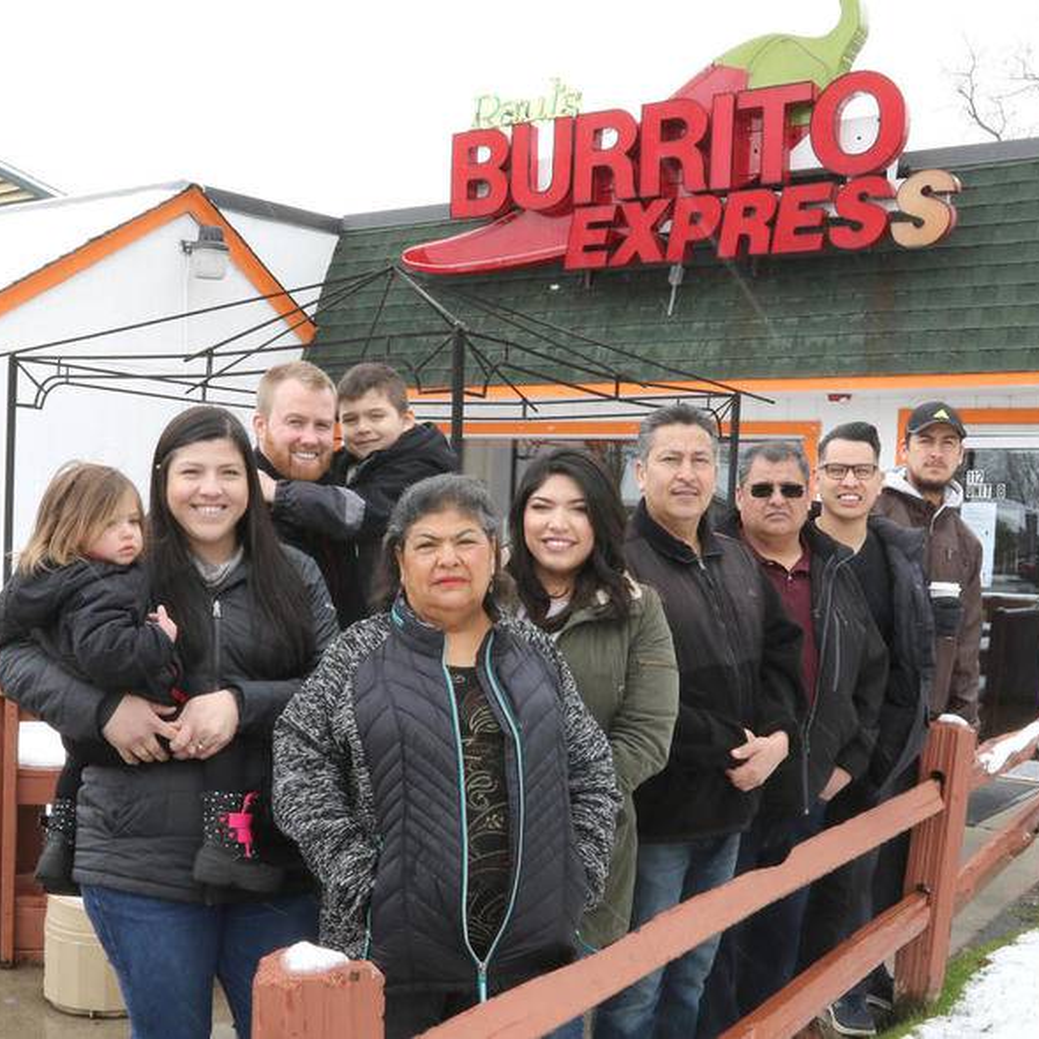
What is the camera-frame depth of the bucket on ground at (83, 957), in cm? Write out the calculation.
Edge pixels: (80, 898), (80, 1016)
True size across the line of sight: about 35.3 cm
Apparent size = 1016 - 898 = 118 px
Focal length: about 1170 px
Depth = focal length * true size / apparent size = 1170 * 35.3 / 118 = 350.0 cm
